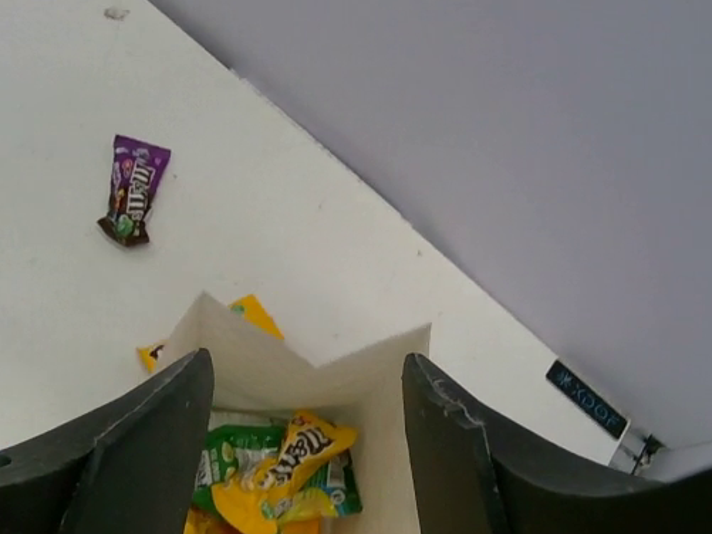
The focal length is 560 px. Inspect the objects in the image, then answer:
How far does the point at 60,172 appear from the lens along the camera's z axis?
615mm

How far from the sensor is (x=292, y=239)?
65.5cm

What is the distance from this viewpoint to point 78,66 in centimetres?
68.8

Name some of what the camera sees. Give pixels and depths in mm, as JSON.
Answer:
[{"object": "bag", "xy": [380, 422], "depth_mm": 395}, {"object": "green packet", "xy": [228, 453], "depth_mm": 439}]

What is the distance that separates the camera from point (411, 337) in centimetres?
32.7

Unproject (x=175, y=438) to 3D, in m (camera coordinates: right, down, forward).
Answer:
(-0.038, 0.036, 0.112)

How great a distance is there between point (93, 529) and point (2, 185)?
2.089ft

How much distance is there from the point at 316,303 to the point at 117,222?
0.232 m

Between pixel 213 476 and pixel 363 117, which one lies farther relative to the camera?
pixel 363 117

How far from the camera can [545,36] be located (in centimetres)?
46.8

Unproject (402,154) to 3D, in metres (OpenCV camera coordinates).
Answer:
(0.054, -0.129, 0.654)

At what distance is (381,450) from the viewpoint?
0.393 m

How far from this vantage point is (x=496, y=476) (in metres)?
0.071

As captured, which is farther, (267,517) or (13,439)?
(13,439)

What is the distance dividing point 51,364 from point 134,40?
0.442 meters

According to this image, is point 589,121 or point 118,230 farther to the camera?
point 118,230

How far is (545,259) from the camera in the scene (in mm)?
613

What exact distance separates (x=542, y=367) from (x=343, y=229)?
0.951 feet
